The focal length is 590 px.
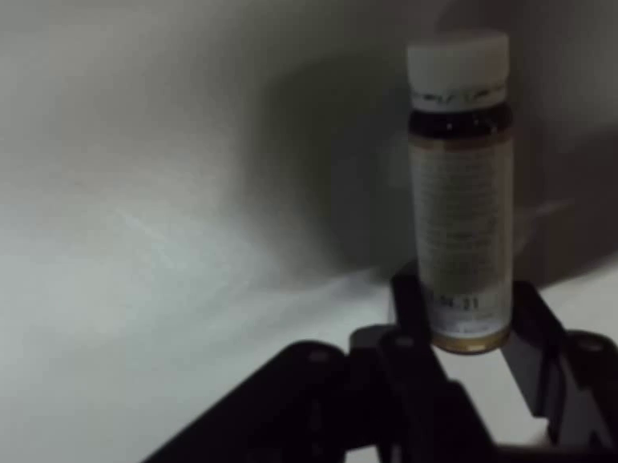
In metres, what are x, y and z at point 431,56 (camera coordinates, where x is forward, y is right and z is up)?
(0.125, 0.026, 0.037)

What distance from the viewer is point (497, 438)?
192 millimetres

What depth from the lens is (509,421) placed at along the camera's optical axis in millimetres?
189

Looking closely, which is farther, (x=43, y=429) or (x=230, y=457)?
(x=43, y=429)

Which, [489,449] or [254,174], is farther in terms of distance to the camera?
[254,174]

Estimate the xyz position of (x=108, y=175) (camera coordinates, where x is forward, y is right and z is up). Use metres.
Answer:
(0.152, -0.050, 0.014)

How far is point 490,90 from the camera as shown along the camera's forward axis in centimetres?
12.5

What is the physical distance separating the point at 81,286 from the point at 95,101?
0.052m

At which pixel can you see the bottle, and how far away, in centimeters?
(460, 217), 13.3 centimeters

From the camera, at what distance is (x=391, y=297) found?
6.12 inches

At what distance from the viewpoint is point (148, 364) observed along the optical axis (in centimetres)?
17.9

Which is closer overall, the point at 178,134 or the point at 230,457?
the point at 230,457

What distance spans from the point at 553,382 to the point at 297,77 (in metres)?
0.093

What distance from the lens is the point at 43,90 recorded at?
0.143 metres

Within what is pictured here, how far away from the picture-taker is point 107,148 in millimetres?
149

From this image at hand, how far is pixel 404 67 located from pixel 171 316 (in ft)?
0.307

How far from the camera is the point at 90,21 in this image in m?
0.137

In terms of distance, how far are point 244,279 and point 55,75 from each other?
0.223 feet
